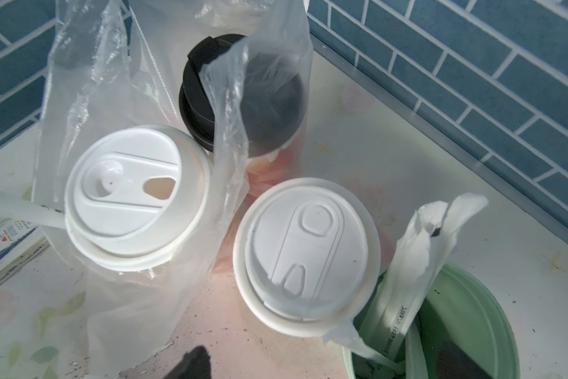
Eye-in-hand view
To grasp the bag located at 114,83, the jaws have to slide left.
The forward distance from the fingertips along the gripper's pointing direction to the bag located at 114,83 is 0.103 m.
